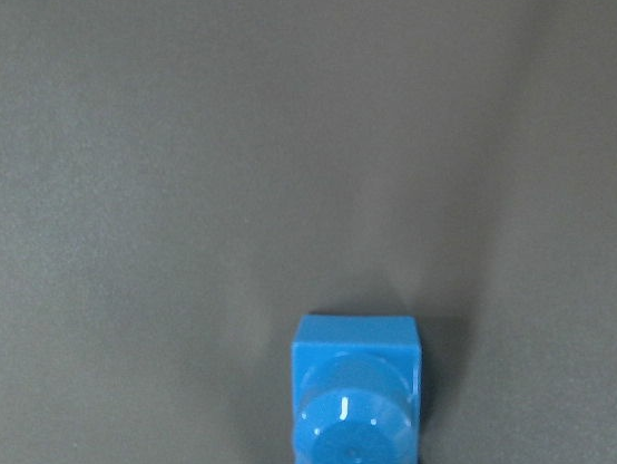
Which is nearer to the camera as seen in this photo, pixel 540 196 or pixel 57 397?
pixel 540 196

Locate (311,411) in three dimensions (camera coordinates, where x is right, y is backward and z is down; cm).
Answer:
(0.1, -12.2, 4.2)

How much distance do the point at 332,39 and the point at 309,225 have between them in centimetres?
5.1

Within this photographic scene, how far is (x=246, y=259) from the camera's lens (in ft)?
0.508

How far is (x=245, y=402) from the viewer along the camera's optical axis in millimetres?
165

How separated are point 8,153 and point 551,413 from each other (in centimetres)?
18.1

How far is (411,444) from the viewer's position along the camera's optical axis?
12.2cm

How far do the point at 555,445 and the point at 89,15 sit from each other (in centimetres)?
18.4

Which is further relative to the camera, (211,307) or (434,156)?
(211,307)

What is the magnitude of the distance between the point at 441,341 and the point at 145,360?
0.094 m

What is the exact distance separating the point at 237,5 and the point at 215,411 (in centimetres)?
12.2

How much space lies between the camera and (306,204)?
148 mm

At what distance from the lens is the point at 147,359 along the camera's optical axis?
6.59 inches

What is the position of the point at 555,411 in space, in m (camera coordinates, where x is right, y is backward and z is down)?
(0.073, -0.151, 0.053)

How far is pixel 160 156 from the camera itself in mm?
151

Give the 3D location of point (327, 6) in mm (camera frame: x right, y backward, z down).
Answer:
(5, -136, -59)

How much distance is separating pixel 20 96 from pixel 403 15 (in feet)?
0.370

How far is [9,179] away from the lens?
0.529 ft

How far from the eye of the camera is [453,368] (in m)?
0.153

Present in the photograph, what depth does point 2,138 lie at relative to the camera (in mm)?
159

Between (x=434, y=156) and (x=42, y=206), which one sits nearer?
(x=434, y=156)
